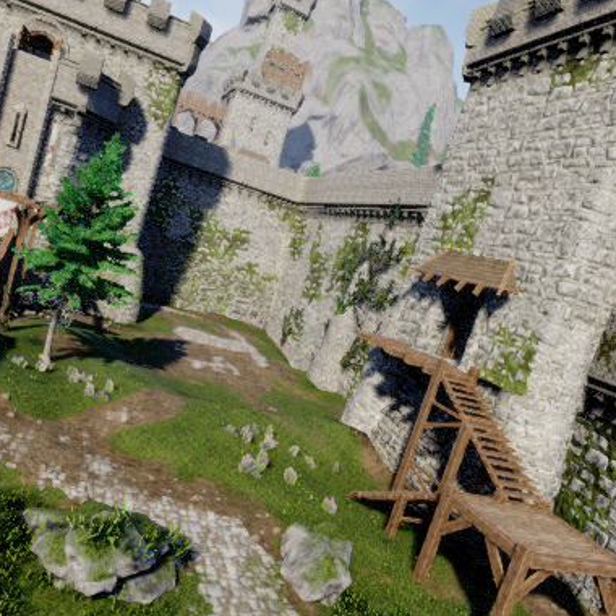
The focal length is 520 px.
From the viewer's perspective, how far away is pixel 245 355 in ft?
131

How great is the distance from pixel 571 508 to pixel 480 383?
5381 mm

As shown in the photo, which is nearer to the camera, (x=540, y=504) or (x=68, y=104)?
(x=540, y=504)

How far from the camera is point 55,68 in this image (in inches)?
1225

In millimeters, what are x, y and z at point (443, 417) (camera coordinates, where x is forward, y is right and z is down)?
(23522, 5697, 4754)

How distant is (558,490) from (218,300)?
35.5 meters

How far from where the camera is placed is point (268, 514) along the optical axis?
18201mm

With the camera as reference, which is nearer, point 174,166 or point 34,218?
point 34,218

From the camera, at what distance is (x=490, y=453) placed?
749 inches

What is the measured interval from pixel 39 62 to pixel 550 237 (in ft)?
101

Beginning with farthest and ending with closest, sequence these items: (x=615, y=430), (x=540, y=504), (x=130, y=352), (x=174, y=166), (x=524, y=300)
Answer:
(x=174, y=166) > (x=130, y=352) > (x=524, y=300) > (x=615, y=430) > (x=540, y=504)

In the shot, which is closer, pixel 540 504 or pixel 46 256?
pixel 540 504

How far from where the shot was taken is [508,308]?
22.1 metres

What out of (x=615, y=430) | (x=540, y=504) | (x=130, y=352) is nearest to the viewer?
(x=540, y=504)

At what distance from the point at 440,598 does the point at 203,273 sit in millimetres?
37686

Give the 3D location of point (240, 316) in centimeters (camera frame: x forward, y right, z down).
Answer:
(5110, -692, 89)

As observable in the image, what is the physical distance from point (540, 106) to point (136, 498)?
22.3 m

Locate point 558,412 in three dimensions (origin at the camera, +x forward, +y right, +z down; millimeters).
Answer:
(20004, 8804, 3755)

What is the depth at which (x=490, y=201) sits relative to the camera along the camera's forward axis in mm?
24492

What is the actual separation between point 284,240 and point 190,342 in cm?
1819

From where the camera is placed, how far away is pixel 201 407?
24075 mm

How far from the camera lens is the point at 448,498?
660 inches

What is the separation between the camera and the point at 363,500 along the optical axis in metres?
22.3
